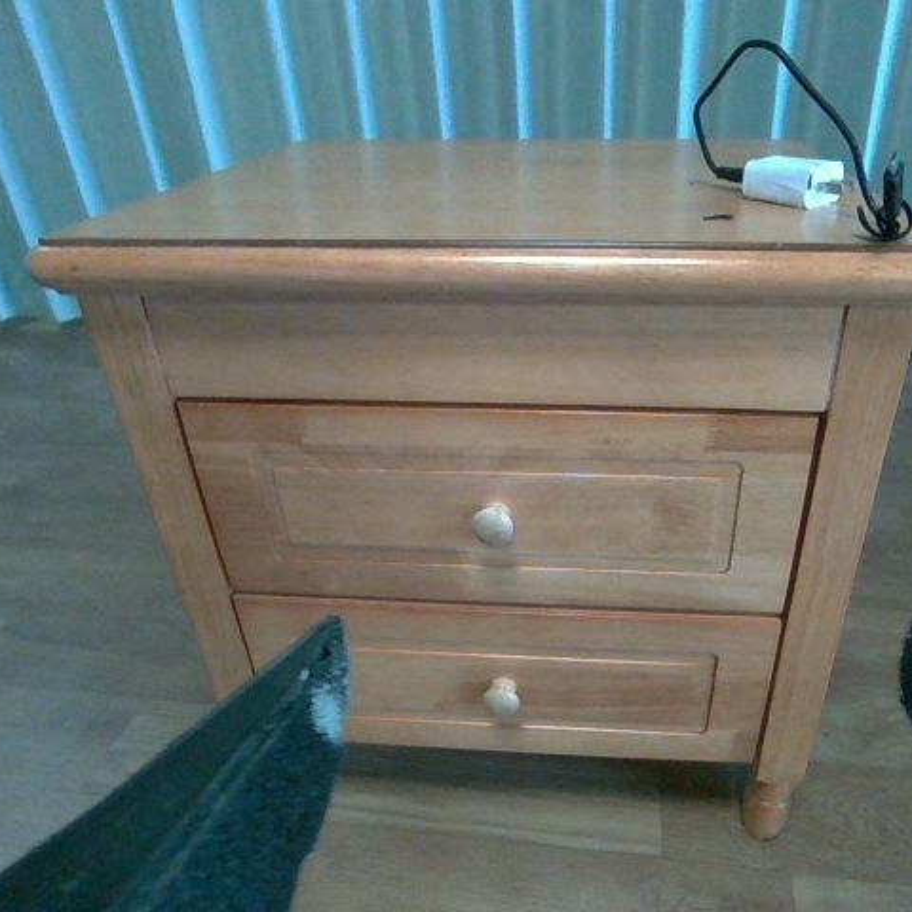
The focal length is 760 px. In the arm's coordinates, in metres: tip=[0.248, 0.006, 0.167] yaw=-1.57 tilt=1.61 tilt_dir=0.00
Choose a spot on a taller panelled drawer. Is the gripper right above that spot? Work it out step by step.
Taller panelled drawer: at (500, 508)
Where the gripper would land: below the picture
Error right in the picture ~ -0.042 m
Error up in the picture ~ 0.316 m
Picture right, in the arm's axes = (cos(yaw), sin(yaw)) = (cos(-1.57), sin(-1.57)) = (0.001, -1.000)
Picture up, in the arm's axes = (-sin(yaw), cos(yaw)) = (1.000, 0.001)
Move = error right * picture right + error up * picture up = -0.042 * (0.001, -1.000) + 0.316 * (1.000, 0.001) = (0.316, 0.042) m
Target = tip + move = (0.248, 0.006) + (0.316, 0.042) = (0.564, 0.048) m
Distance to move = sqrt(0.316**2 + 0.042**2) = 0.319 m
Lined up (within 0.02 m)? 0.319 >= 0.02, so no
